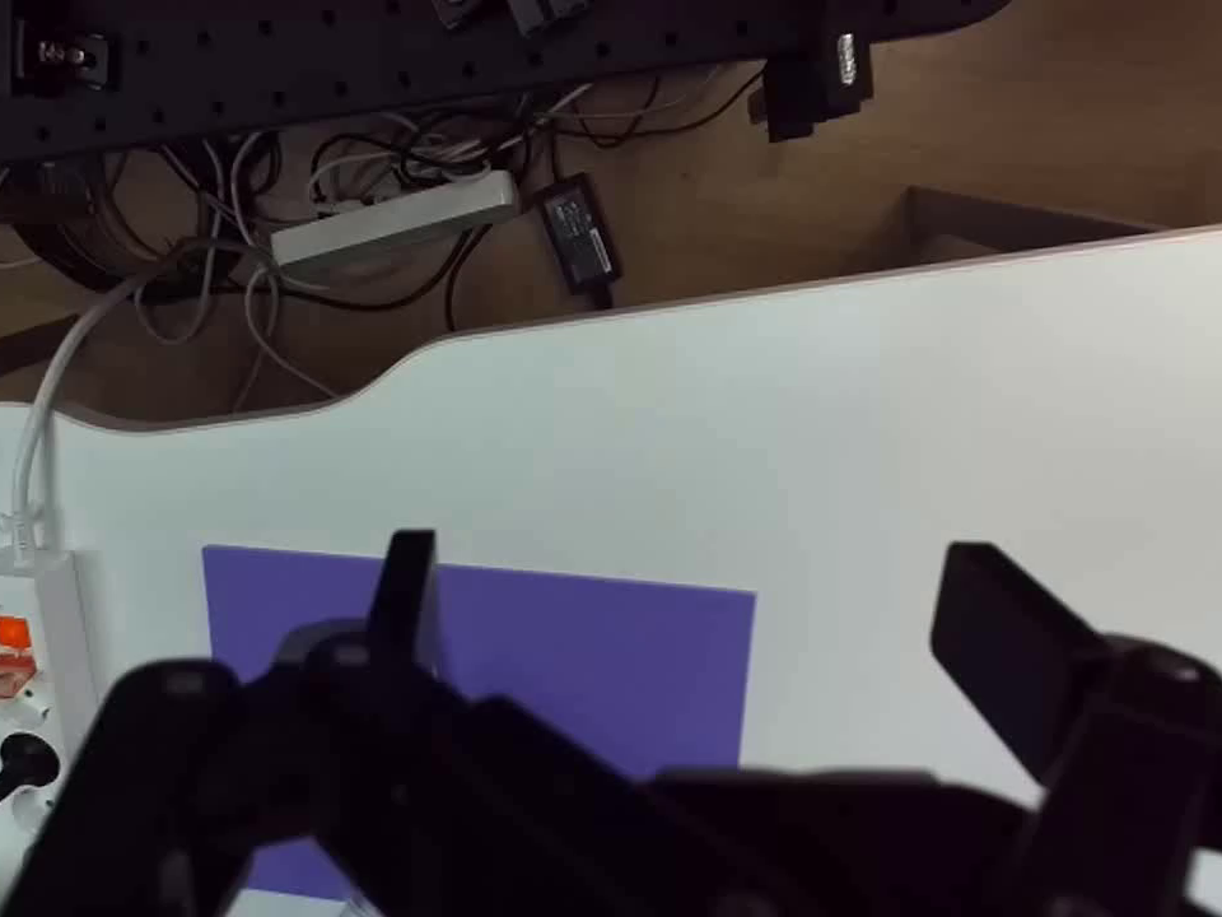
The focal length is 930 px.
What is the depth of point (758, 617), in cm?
52.8
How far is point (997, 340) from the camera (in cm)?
46.5
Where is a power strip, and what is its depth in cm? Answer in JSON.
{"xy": [442, 212], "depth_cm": 115.0}
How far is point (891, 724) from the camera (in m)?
0.538
